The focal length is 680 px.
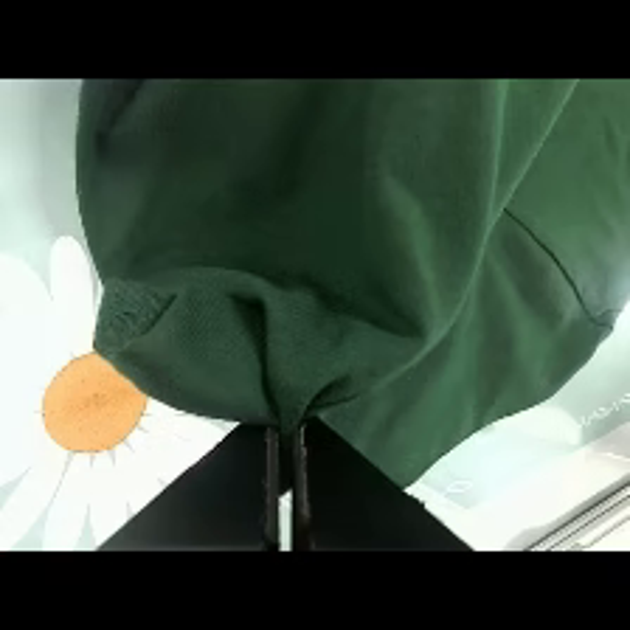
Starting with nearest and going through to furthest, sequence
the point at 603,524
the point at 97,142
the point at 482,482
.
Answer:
the point at 97,142 < the point at 482,482 < the point at 603,524

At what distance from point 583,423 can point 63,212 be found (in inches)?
14.13

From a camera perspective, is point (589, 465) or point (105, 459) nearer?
point (105, 459)

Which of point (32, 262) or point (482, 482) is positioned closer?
point (32, 262)

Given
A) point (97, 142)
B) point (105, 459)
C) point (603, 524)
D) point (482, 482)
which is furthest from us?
point (603, 524)

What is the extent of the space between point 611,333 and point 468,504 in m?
0.15

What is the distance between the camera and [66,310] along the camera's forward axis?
0.738 feet

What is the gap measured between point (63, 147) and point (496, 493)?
12.27 inches

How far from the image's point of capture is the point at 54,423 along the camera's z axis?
232mm

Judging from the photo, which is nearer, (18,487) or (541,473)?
(18,487)

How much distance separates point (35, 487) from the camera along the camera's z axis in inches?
9.17

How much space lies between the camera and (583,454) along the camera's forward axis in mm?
450

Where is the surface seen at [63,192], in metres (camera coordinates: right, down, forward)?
(-0.073, -0.043, 0.216)

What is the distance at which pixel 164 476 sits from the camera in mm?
264

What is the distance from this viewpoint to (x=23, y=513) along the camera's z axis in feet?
0.76

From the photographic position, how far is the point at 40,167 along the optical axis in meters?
0.21

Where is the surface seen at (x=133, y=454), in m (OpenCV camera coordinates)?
(-0.060, 0.048, 0.252)

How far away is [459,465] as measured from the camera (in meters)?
0.37

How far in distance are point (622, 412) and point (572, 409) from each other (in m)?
0.07

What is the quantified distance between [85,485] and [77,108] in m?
0.13

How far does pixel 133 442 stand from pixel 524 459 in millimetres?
258

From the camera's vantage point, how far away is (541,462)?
422 mm

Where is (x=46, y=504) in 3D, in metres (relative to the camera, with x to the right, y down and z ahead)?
(-0.087, 0.063, 0.237)
